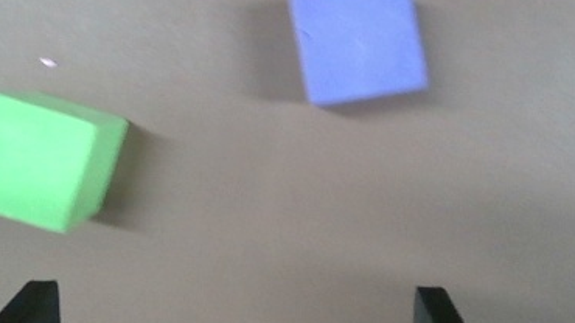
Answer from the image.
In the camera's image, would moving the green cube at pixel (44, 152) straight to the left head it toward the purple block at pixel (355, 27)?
no
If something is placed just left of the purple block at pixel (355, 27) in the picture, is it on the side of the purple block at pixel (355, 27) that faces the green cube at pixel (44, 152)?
yes
